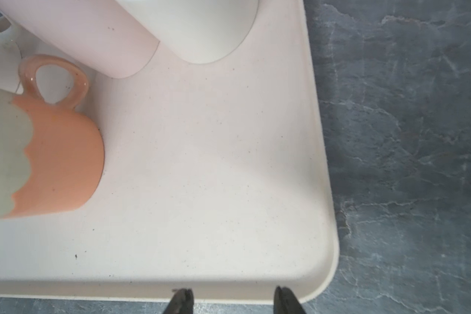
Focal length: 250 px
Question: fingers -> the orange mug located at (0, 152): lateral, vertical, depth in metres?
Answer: Left: 0.143m, up: 0.020m and forward: 0.081m

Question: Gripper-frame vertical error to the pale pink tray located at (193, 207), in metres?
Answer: Down: 0.031m

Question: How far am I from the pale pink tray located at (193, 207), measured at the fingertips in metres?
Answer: 0.103m

